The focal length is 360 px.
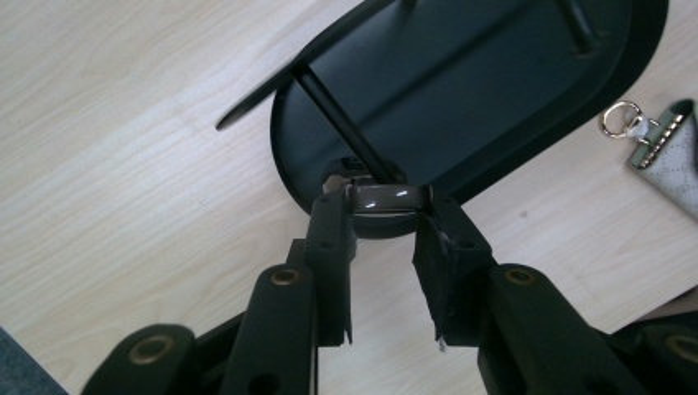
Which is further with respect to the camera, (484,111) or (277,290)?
(484,111)

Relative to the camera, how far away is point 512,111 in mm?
275

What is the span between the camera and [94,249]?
274mm

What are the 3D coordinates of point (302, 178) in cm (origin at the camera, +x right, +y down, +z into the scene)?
(-3.5, -1.4, 27.4)

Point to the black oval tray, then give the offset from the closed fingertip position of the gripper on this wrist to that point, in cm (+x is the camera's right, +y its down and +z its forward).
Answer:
[484, 91], offset (9.4, -8.7, 15.8)

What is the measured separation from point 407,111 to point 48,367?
358 mm

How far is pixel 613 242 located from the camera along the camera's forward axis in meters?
0.308

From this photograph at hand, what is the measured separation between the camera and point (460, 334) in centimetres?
8.1

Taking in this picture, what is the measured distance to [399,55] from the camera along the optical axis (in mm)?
260

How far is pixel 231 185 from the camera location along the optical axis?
27.2cm

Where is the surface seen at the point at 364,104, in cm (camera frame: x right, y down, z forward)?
(1.3, -6.9, 26.5)

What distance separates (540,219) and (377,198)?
24.8cm

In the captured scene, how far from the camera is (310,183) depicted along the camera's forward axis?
0.275 m

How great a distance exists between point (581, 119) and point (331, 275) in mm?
282

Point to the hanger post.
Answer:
[343, 124]

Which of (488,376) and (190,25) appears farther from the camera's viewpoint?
(190,25)

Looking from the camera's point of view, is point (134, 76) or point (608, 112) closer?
point (134, 76)

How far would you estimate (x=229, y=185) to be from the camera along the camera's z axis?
0.893 feet

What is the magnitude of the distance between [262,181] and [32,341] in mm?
229
